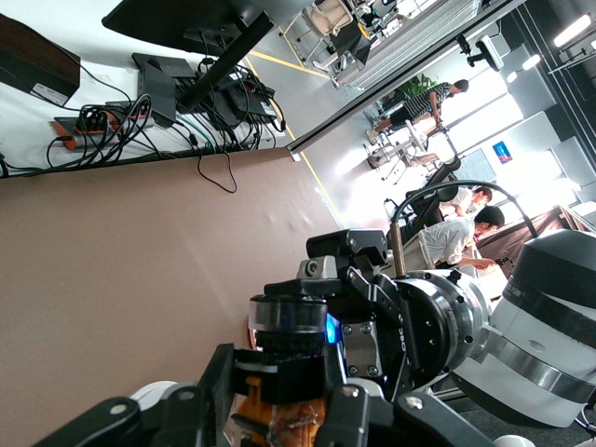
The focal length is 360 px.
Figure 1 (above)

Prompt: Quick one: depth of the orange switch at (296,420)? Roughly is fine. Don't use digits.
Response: Fifteen centimetres

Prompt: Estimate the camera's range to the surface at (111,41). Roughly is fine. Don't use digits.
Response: Eighty-eight centimetres

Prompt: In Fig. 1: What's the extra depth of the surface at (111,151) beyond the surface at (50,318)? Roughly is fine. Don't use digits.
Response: Twenty-one centimetres

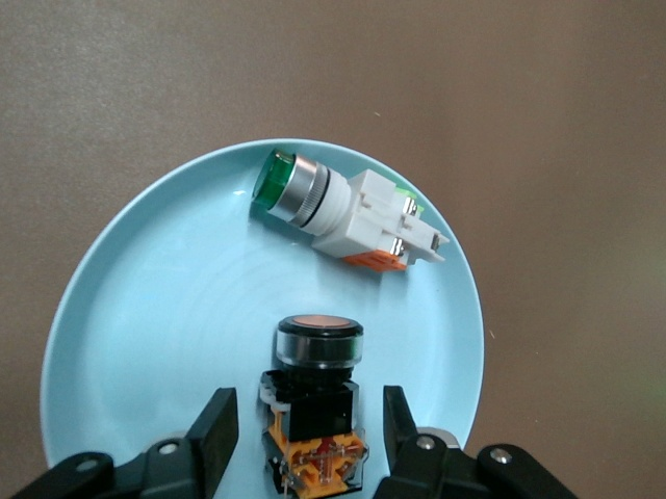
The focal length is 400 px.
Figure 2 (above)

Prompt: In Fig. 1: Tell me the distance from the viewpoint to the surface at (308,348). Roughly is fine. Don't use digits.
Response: Sixteen centimetres

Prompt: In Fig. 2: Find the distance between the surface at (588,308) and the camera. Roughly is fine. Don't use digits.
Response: Twenty-seven centimetres

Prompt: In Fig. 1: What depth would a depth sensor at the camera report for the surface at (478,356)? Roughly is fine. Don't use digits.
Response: Thirty-two centimetres

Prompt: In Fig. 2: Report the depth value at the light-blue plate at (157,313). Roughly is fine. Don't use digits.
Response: Fifteen centimetres

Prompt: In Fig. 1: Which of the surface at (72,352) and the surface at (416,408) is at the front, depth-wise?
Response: The surface at (416,408)

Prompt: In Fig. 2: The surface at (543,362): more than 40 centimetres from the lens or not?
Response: No

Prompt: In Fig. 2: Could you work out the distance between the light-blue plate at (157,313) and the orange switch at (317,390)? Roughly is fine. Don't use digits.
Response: Seven centimetres

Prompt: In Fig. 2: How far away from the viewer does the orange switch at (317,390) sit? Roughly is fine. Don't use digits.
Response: Fifteen centimetres

